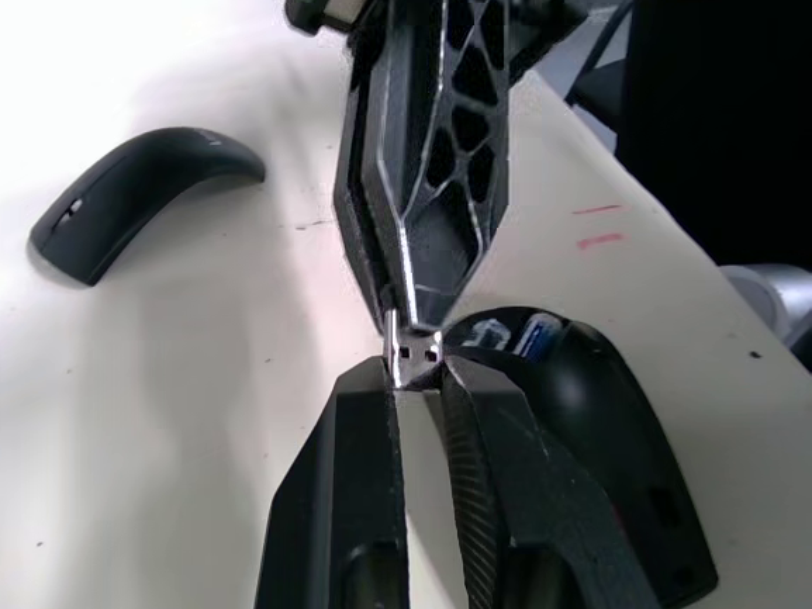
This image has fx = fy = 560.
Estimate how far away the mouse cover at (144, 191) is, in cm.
26.1
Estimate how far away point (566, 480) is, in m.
0.066
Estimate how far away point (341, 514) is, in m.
0.062
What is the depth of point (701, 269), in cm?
22.5
